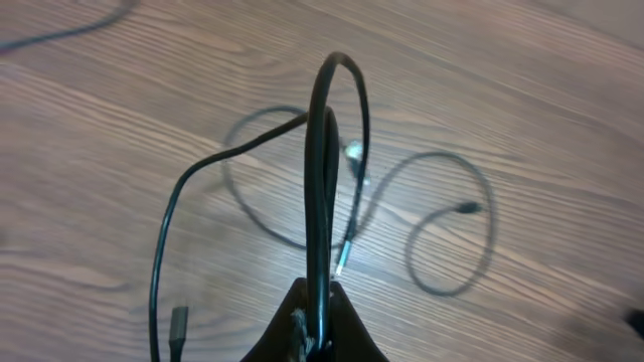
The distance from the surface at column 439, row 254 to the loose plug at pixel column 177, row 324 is 28.2 cm.
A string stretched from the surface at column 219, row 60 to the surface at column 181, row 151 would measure 11.5 cm.
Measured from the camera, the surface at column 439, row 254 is 37.0 cm away.
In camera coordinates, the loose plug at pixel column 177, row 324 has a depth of 30.9 cm.
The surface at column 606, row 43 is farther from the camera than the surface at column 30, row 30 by 14.3 cm.
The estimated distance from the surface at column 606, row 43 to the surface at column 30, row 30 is 75.4 cm.
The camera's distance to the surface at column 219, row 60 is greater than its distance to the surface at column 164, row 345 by 7.2 cm.
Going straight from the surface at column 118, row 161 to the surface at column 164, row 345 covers 18.7 cm.
